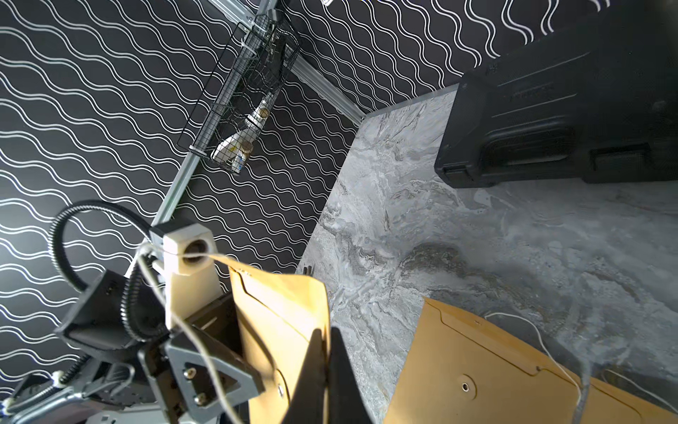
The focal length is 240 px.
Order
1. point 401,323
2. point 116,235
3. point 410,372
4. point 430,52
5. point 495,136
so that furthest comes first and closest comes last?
1. point 116,235
2. point 430,52
3. point 401,323
4. point 410,372
5. point 495,136

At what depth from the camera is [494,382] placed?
0.27m

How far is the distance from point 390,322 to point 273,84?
1.966 ft

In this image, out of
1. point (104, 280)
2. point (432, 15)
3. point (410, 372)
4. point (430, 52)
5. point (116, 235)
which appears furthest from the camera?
point (116, 235)

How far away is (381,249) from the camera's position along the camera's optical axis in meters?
0.49

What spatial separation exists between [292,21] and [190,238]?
2.110 ft

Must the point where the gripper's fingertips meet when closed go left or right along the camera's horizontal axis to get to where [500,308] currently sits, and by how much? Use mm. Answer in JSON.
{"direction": "right", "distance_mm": 211}

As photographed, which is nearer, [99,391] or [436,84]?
[99,391]

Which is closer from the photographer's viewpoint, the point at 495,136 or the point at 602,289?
the point at 602,289

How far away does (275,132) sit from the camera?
0.74 meters

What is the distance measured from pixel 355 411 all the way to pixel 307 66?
83.0 cm

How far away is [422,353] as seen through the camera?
340 mm

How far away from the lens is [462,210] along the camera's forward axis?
38.3 centimetres

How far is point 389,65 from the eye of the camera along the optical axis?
596mm

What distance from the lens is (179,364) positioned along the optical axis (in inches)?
6.29

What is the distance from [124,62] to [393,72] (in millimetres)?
645

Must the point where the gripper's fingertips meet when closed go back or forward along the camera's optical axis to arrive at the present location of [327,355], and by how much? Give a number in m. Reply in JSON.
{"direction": "back", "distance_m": 0.018}

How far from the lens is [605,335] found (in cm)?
22.0

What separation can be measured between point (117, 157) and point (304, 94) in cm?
52.7

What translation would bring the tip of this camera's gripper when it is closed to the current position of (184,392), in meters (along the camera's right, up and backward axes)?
(-0.099, -0.067, -0.067)

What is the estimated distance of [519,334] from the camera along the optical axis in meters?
0.27

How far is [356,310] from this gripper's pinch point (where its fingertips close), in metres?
0.41

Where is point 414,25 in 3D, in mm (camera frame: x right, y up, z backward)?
(172, 340, -474)

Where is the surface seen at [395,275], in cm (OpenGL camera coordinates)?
(12.4, -11.6, -43.6)

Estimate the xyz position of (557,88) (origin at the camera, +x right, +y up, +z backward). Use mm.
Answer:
(271, 131, -279)

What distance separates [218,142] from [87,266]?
40.0cm

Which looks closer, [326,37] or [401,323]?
[401,323]
